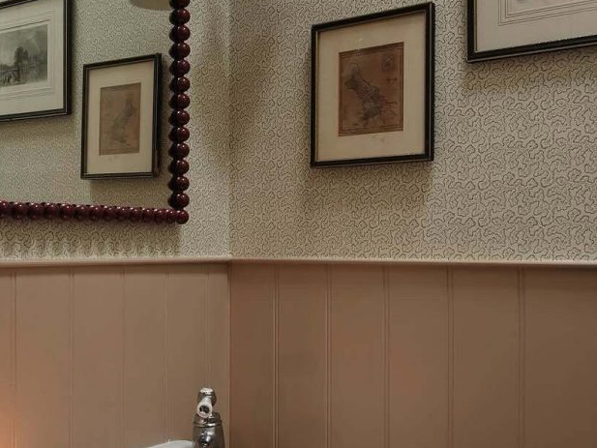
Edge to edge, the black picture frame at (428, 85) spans 0.25 m.
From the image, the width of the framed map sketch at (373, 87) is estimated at 0.20 m.
